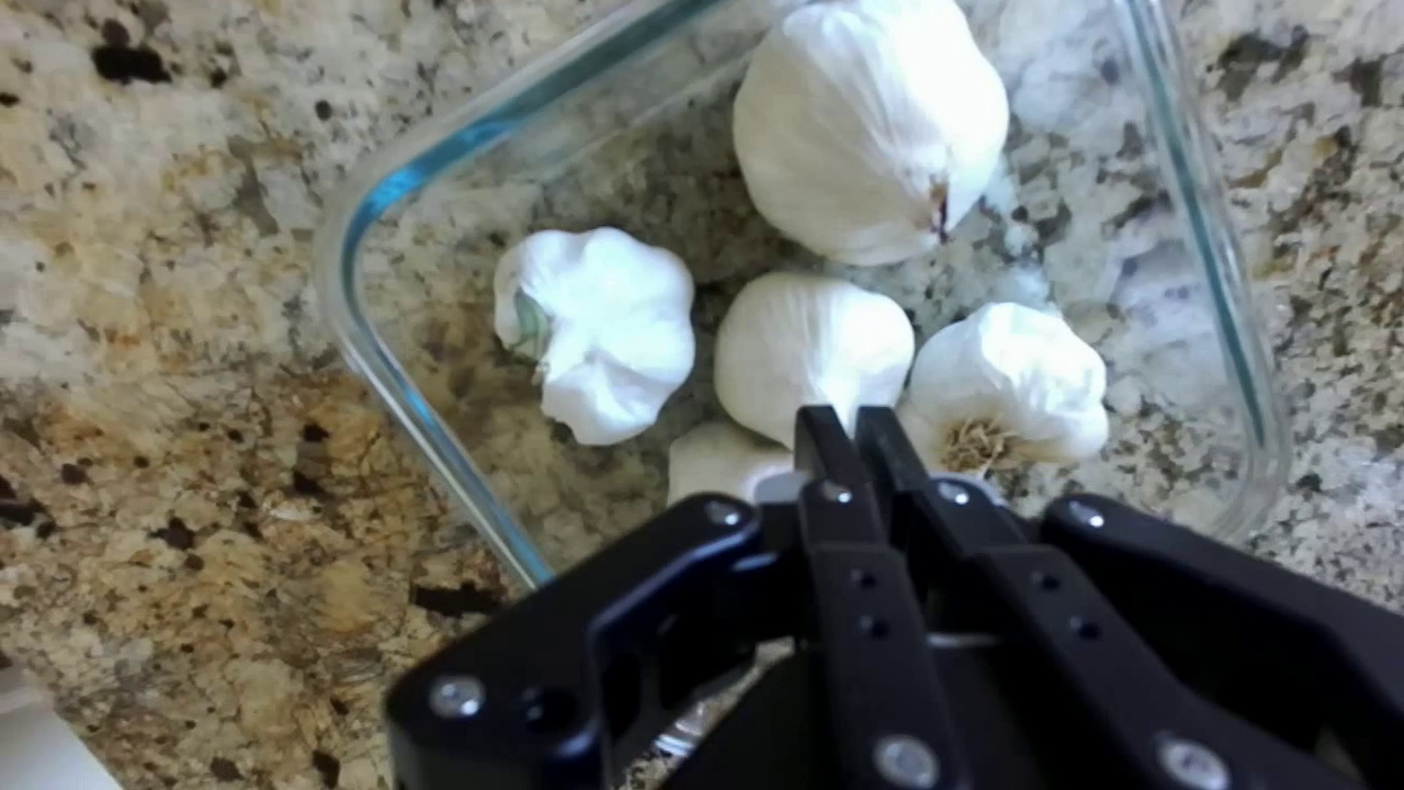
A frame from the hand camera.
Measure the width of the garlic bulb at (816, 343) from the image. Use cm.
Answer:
~5 cm
